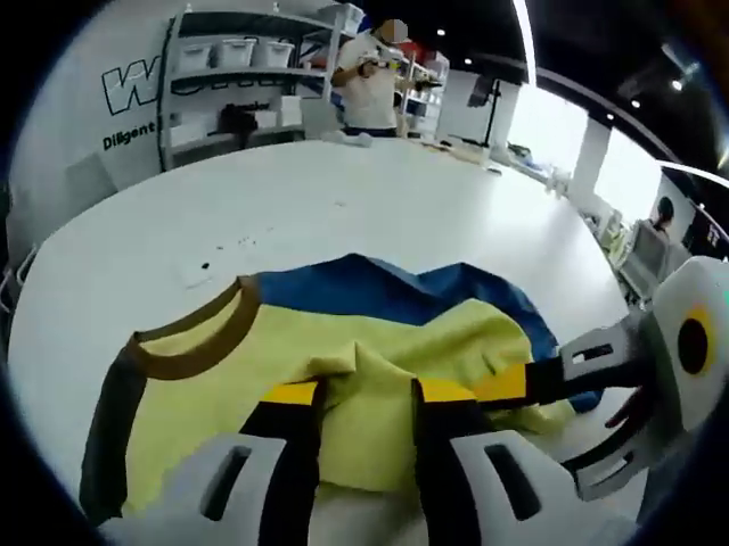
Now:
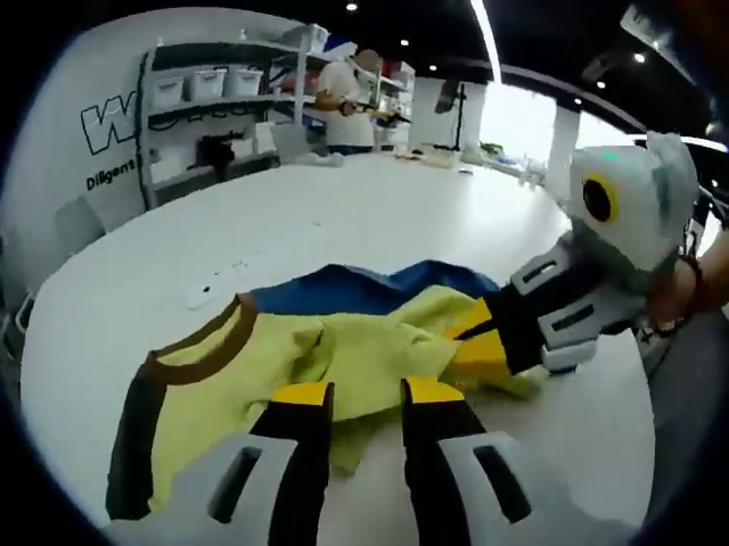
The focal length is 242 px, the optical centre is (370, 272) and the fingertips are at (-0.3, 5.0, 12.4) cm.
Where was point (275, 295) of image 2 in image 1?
[283, 282]
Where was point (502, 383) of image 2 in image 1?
[528, 425]
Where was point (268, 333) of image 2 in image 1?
[271, 329]
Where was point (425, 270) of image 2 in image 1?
[457, 274]
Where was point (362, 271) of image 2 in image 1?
[388, 266]
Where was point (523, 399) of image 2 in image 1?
[546, 437]
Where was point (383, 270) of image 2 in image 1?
[409, 267]
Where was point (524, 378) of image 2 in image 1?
[550, 419]
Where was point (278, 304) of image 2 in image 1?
[286, 294]
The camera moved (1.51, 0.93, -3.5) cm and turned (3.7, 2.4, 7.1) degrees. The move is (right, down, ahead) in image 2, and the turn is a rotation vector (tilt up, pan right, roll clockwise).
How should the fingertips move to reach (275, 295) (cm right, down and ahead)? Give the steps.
In image 1: (283, 282)
Lens distortion: small
Without the rotation = (283, 282) rotated by (-3.7, -2.4, -7.1) degrees = (274, 310)
Shift in y = 310 − 295 = 15 px
Pixels from centre = 310 − 272 = 38 px
Depth = (focal length × move down − pixels from centre × move ahead) ÷ shift = (242 × 0.93 − 38 × (-3.5)) ÷ 15 = (225.06 − (-133)) ÷ 15 = 358.06 ÷ 15 = 23.9 cm
Right of the camera ≈ -9.9 cm
Down from the camera ≈ 2.3 cm
Offset = (right, down, depth) − fingertips = (-9.9, 2.3, 23.9) − (-0.3, 5.0, 12.4) = (-9.6, -2.7, 11.5) cm
Between the fingers? no
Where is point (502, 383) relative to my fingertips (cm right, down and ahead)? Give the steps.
In image 1: (528, 425)
Lens distortion: too large to triangulate
Estimated depth ≈ 15.9 cm
Right of the camera ≈ 10.7 cm
Down from the camera ≈ 9.0 cm
Offset = (right, down, depth) − fingertips = (10.7, 9.0, 15.9) − (-0.3, 5.0, 12.4) = (11.0, 4.0, 3.5) cm
Between the fingers? no
